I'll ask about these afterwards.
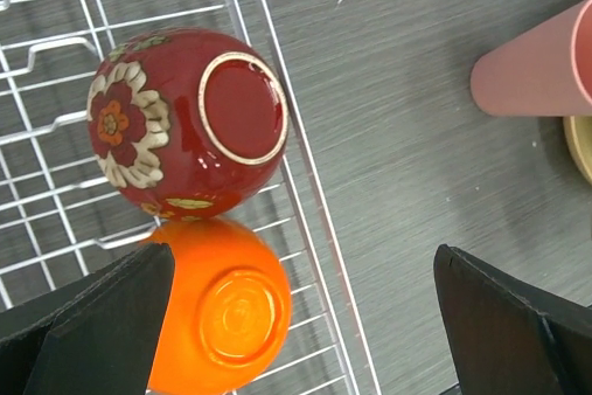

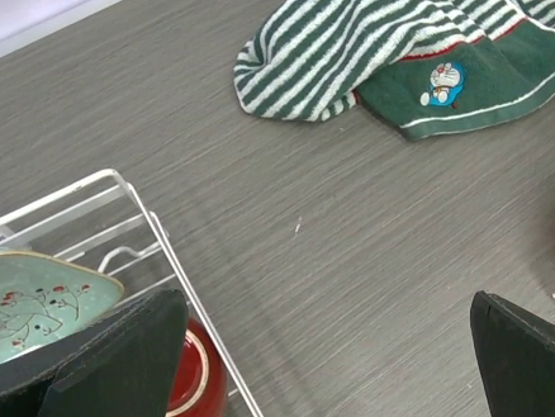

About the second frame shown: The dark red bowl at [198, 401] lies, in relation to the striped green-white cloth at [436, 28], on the left side of it in the image.
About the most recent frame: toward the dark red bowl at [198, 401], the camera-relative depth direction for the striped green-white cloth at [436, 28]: closer
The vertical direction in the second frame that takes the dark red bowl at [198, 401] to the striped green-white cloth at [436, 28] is up.
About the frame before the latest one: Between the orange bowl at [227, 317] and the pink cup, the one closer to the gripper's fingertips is the orange bowl.
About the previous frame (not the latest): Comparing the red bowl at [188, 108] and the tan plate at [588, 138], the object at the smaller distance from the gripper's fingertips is the red bowl.
